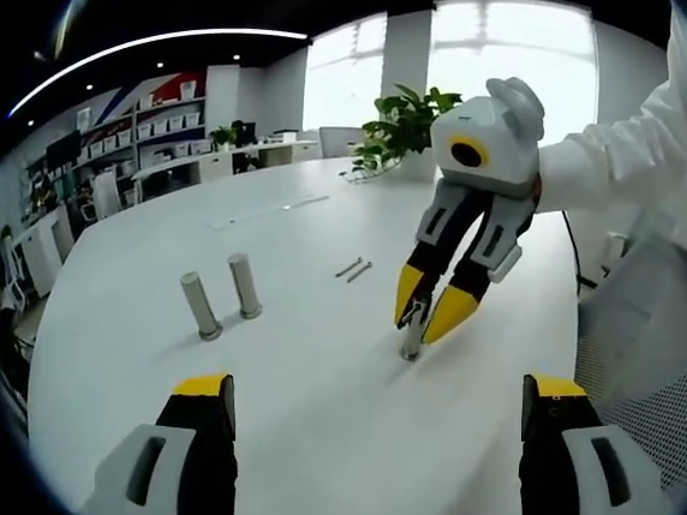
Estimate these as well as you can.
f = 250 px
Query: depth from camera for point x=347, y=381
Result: The camera sees point x=347, y=381 at a depth of 0.184 m.
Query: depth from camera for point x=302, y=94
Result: The camera sees point x=302, y=94 at a depth of 3.849 m.
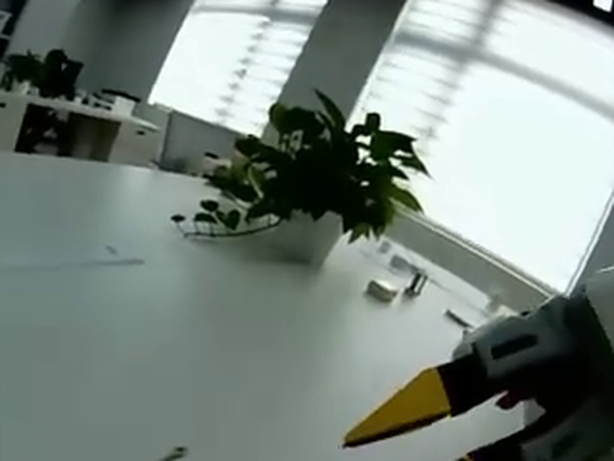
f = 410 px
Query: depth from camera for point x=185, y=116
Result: The camera sees point x=185, y=116 at a depth of 1.677 m.
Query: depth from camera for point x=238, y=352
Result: The camera sees point x=238, y=352 at a depth of 0.418 m.
